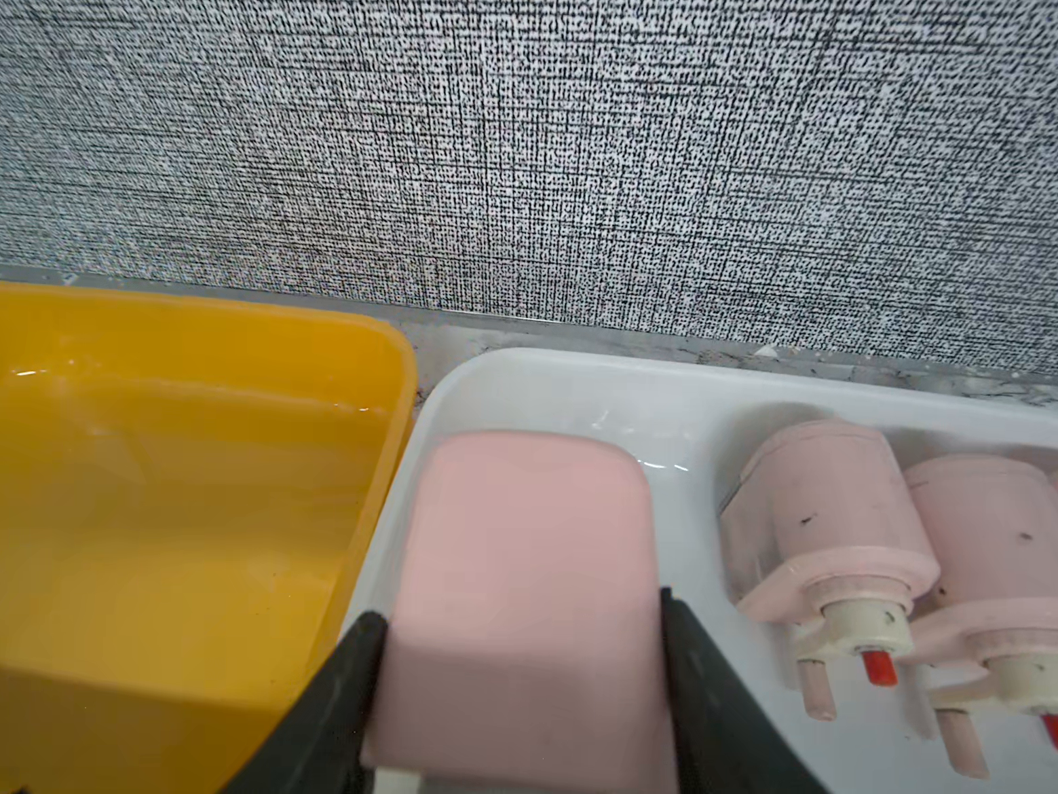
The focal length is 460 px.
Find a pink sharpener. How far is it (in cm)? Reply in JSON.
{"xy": [514, 542], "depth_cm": 9.0}
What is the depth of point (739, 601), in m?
0.230
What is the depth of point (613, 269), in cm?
36.1
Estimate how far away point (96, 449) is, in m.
0.310
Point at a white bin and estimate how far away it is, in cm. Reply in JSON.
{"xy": [583, 379], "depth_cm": 25.1}
